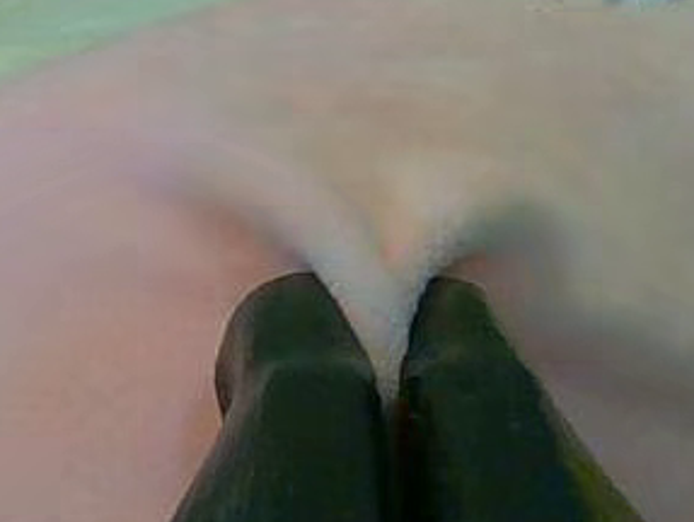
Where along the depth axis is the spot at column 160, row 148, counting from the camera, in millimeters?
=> About 127 mm.
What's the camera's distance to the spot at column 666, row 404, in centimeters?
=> 13.8 cm, roughly.
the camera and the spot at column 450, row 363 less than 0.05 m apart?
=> no
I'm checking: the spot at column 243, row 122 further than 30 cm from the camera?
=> no
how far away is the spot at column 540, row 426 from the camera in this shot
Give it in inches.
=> That's 2.8 in.
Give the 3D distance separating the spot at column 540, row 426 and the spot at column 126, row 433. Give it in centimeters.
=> Approximately 5.0 cm.
